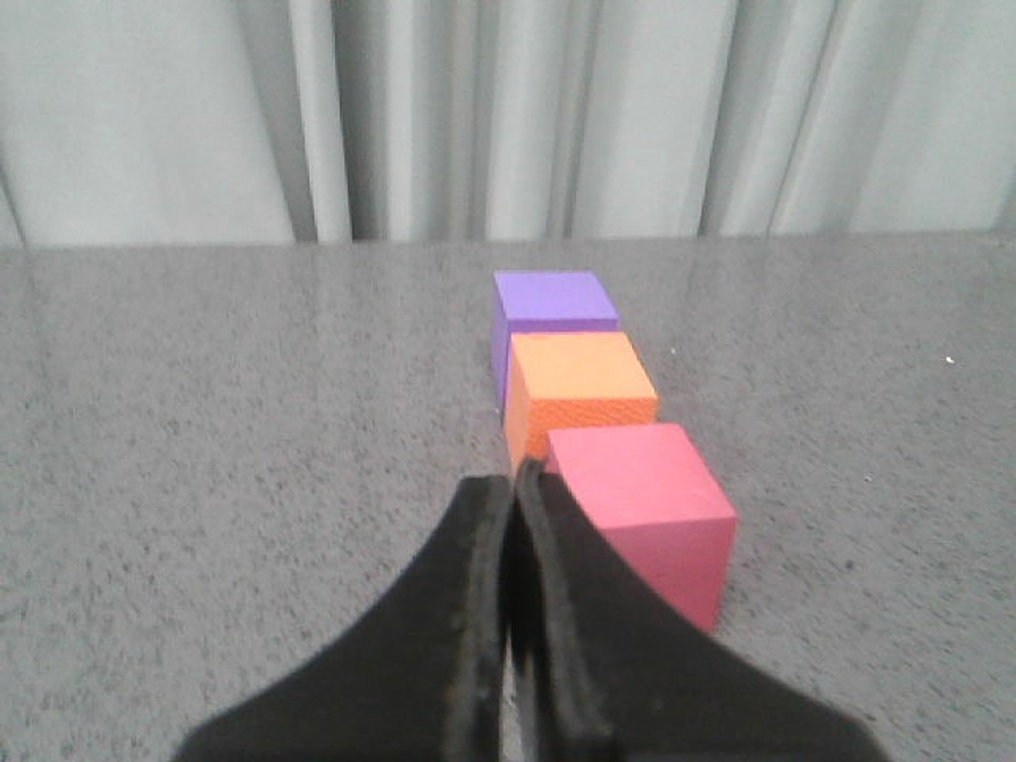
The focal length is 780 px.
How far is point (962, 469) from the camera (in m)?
0.411
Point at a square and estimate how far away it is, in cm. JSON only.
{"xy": [643, 484], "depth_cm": 29.0}
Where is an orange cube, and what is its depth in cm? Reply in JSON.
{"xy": [569, 380], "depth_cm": 35.1}
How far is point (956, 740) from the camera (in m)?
0.270
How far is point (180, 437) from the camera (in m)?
0.397
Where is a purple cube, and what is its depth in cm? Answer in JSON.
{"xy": [534, 300], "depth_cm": 42.4}
